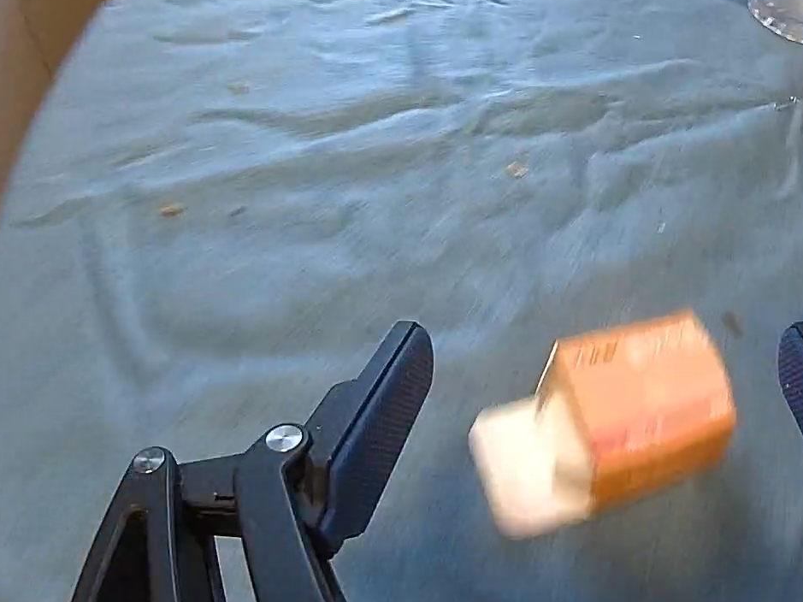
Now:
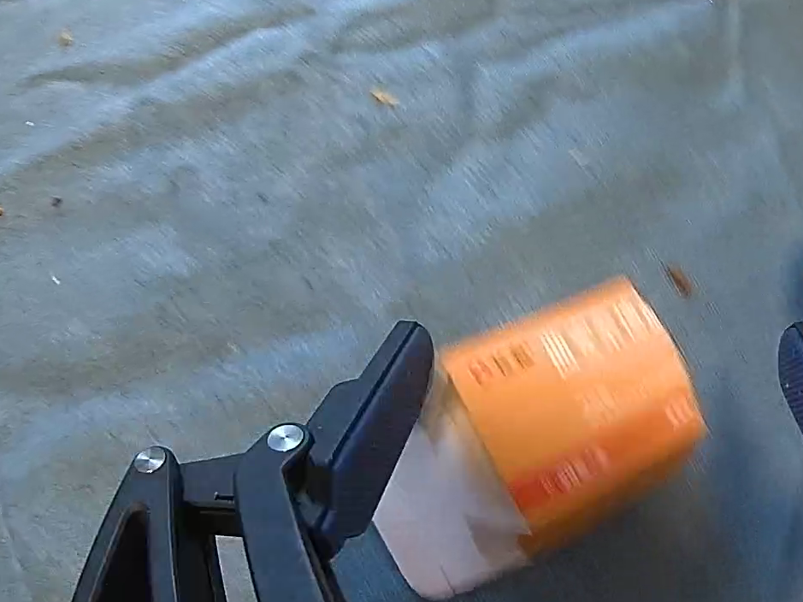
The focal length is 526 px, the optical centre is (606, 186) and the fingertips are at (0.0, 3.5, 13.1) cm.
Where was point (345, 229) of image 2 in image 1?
[482, 260]
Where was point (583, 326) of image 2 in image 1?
[655, 337]
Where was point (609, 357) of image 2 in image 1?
[671, 360]
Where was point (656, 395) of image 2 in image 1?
[703, 392]
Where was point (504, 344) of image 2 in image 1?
[597, 342]
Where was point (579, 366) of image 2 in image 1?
[648, 363]
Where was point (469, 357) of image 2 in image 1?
[573, 348]
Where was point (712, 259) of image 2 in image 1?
[760, 310]
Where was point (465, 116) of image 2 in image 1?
[577, 190]
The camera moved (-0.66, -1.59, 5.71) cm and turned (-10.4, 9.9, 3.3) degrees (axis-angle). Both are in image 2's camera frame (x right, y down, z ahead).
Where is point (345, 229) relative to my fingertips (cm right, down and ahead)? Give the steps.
Same point in image 1: (482, 260)
Lens distortion: noticeable, but triangulation still works here
With the camera's turn undone = (482, 260) rotated by (10.4, -9.9, -3.3) degrees = (385, 175)
Parallax in y = 175 - 229 = -54 px
Pixels from centre = 175 - 186 = -11 px
Depth = (focal length · move down - pixels from centre · move ahead) / parallax = (526 · (-1.59) - (-11) · 5.71) / (-54) = (-836.34 - (-62.81)) / (-54) = -773.53 / (-54) = 14.3 cm
Right of the camera ≈ -7.8 cm
Down from the camera ≈ 1.3 cm
Offset = (right, down, depth) - fingertips = (-7.8, 1.3, 14.3) - (0.0, 3.5, 13.1) = (-7.8, -2.2, 1.2) cm
Between the fingers? no
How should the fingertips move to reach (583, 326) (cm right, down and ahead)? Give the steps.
Same point in image 1: (655, 337)
Lens distortion: small
With the camera's turn undone = (655, 337) rotated by (10.4, -9.9, -3.3) degrees = (569, 237)
Parallax in y = 237 - 326 = -89 px
Pixels from centre = 237 - 186 = 51 px
Depth = (focal length · move down - pixels from centre · move ahead) / parallax = (526 · (-1.59) - 51 · 5.71) / (-89) = (-836.34 - 291.21) / (-89) = -1127.55 / (-89) = 12.7 cm
Right of the camera = (x - centre x) · depth / focal length = (583 - 606) · 12.7 / 526 = -0.6 cm
Down from the camera = (y - centre y) · depth / focal length = (326 - 186) · 12.7 / 526 = 3.4 cm
Offset = (right, down, depth) - fingertips = (-0.6, 3.4, 12.7) - (0.0, 3.5, 13.1) = (-0.6, -0.1, -0.4) cm
Between the fingers? yes
